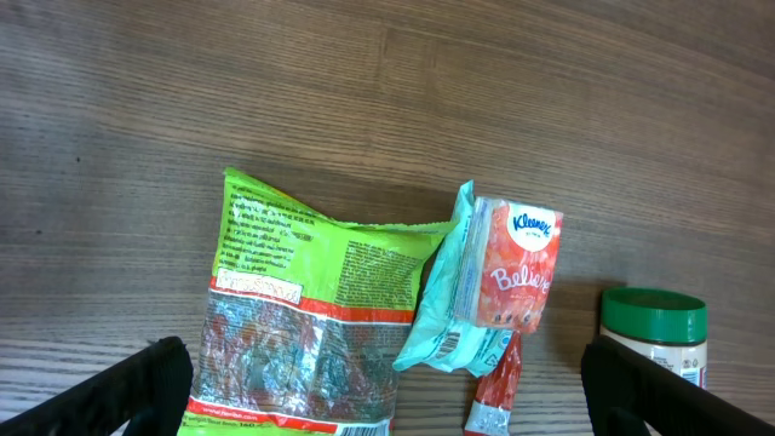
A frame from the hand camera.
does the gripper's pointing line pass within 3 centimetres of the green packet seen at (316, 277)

no

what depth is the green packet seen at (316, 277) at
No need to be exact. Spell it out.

twenty-three centimetres

